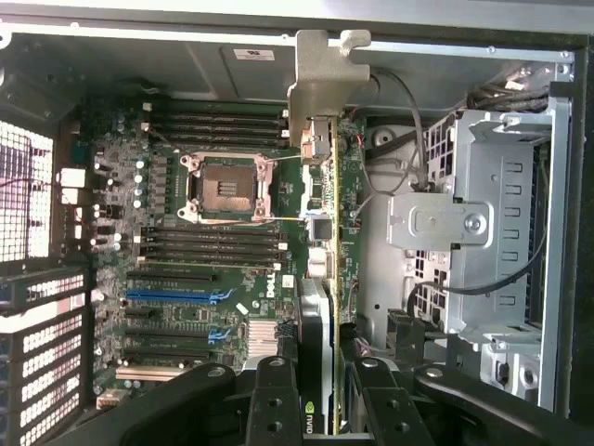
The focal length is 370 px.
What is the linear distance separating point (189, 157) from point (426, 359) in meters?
0.301

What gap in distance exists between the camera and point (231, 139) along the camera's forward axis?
38.6 centimetres

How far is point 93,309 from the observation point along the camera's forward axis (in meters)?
0.388

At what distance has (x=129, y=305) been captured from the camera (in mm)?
388

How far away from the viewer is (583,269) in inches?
9.59

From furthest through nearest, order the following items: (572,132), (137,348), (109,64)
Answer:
(137,348) > (109,64) > (572,132)

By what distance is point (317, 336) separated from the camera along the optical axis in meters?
0.130

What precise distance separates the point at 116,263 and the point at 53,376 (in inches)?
4.64

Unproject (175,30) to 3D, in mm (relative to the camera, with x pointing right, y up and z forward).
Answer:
(-79, 130, 239)

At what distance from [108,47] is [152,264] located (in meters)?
0.208

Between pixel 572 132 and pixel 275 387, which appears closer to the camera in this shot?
pixel 275 387

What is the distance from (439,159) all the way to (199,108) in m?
0.252

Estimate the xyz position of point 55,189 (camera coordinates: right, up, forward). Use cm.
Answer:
(-23.5, 3.8, 35.3)

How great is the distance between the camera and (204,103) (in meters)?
0.388

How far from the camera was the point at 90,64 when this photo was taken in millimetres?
310

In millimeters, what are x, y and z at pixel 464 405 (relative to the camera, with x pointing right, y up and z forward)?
(41, -44, 89)

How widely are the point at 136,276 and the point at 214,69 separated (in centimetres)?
22.1

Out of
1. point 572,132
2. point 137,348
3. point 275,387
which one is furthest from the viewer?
point 137,348

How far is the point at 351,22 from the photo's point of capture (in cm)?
23.9

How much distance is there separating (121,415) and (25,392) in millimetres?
300

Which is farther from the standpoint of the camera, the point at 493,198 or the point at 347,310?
the point at 347,310

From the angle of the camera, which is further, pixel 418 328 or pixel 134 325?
pixel 134 325

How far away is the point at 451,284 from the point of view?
31.3 cm
